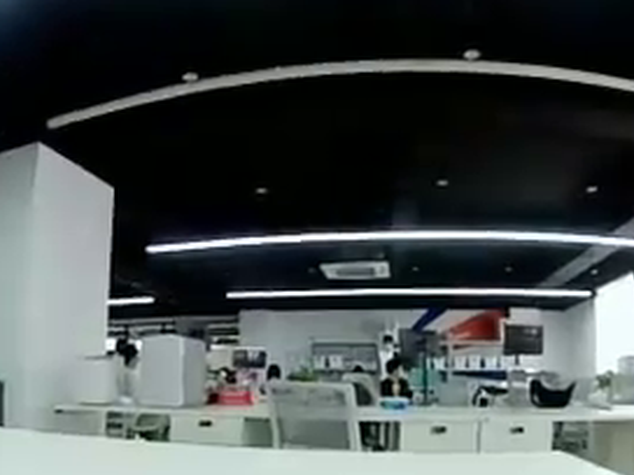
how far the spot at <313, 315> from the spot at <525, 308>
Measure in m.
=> around 2.89 m
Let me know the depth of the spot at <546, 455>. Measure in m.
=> around 0.90 m
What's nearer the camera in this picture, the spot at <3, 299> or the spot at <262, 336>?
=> the spot at <3, 299>
